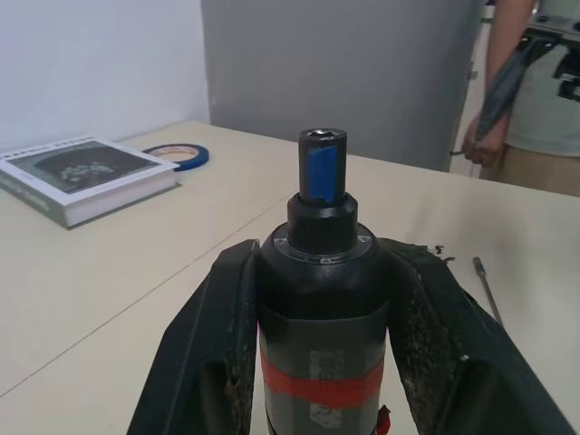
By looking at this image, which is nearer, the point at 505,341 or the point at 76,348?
the point at 505,341

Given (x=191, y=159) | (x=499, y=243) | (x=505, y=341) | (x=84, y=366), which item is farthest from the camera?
(x=191, y=159)

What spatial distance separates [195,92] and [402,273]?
90.3cm

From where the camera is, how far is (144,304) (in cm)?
28.9

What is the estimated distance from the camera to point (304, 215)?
0.078m

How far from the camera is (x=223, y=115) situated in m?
0.906

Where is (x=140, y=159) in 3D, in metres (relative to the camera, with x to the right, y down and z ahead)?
(-0.225, -0.092, 0.528)

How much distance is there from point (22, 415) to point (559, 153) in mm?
1032

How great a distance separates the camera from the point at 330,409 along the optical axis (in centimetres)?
8.6

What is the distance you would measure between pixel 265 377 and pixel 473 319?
56mm

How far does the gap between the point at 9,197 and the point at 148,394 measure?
1.742ft

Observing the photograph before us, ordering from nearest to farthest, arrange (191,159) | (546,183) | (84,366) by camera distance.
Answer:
(84,366), (191,159), (546,183)

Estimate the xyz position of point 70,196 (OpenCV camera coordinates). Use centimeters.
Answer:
(-26.1, -2.9, 41.4)

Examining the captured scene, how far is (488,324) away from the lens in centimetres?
6.2

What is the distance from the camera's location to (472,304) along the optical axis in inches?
2.57

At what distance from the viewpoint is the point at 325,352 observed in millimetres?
80

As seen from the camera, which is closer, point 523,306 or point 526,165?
point 523,306

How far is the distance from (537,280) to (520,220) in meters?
0.132

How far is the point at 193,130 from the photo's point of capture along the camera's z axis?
76.6 centimetres

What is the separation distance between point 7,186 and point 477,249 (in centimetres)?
59.5

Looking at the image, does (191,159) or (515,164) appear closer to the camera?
(191,159)

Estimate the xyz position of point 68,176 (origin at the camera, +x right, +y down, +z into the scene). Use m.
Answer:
(-0.294, -0.059, 0.462)

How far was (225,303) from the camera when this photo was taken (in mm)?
68
